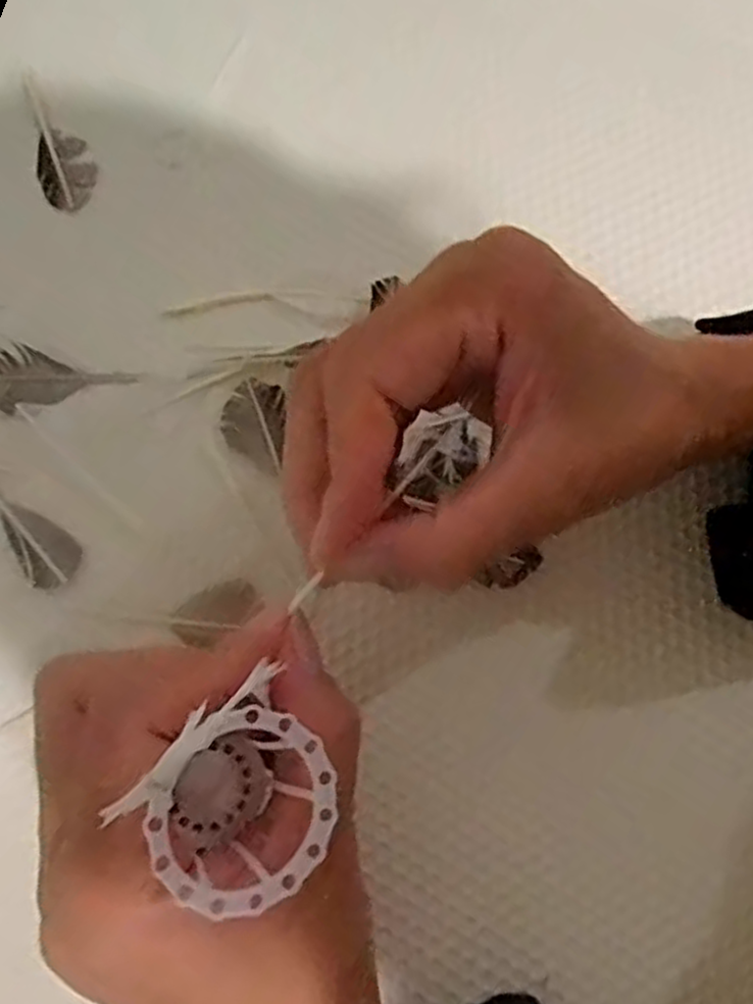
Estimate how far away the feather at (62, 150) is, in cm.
28.7
